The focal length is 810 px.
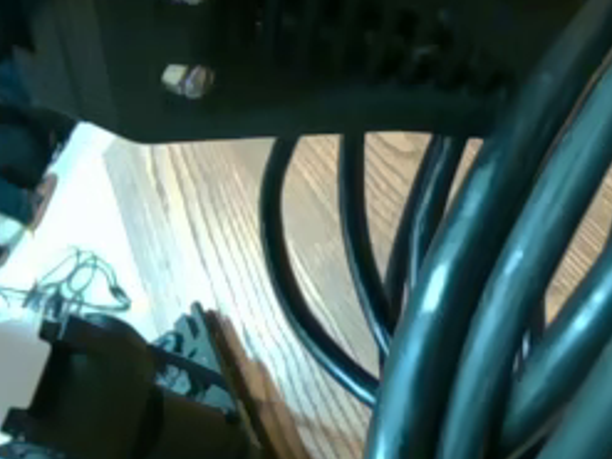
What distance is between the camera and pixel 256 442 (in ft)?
1.66

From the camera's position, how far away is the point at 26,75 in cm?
11.3

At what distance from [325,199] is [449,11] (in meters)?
0.53

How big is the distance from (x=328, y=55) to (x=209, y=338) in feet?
1.67

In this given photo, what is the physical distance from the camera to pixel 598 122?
69 millimetres

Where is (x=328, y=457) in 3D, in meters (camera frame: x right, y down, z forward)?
(0.015, 0.138, 0.488)

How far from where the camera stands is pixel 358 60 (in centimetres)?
10.4

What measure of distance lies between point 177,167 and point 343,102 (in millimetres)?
731

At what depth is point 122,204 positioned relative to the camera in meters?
0.88

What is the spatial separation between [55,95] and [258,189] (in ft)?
1.83

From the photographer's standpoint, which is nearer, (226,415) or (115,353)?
(115,353)

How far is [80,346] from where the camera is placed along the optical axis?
436mm

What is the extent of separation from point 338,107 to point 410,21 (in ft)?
0.07

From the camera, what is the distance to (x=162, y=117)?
0.377ft

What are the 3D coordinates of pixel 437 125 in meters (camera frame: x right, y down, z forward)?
(0.019, -0.015, 0.113)

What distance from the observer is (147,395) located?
461 millimetres

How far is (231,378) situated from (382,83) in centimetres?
47.4

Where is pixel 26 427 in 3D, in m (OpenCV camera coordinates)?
(-0.135, 0.098, 0.418)

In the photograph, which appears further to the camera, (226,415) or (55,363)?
(226,415)

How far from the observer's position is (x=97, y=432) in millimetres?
437
